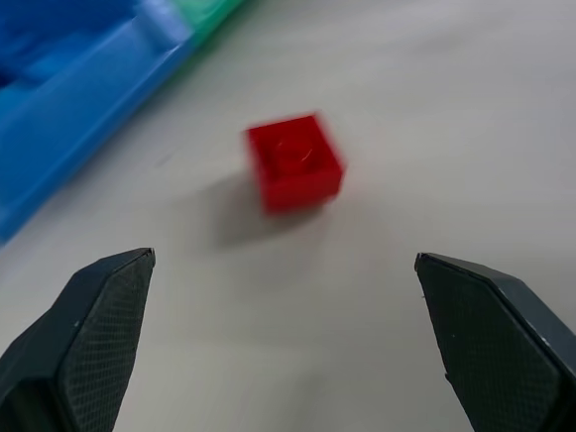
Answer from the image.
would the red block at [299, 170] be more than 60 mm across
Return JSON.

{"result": false}

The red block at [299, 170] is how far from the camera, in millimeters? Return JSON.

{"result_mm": 154}

